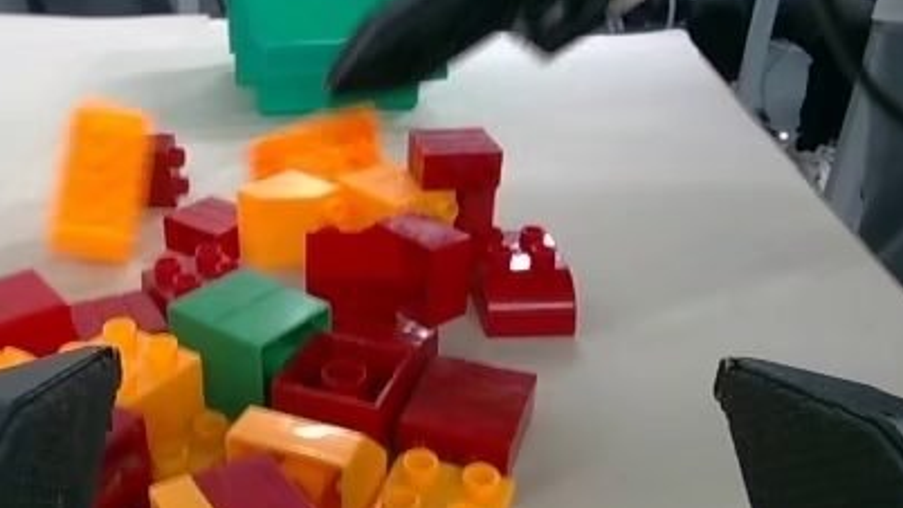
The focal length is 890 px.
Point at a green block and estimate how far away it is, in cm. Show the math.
Pixel: (245, 322)
Edges: (203, 360), (320, 302)
Size in the image = √((320 - 203)² + (360 - 302)²) = 131 px
Actual size ≈ 3.8 cm
Distance = focal length × actual size / size in the image = 890 × 3.8 / 131 = 25.8 cm
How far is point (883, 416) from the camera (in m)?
0.074
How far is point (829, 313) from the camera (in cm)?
34.9
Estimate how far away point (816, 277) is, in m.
0.375
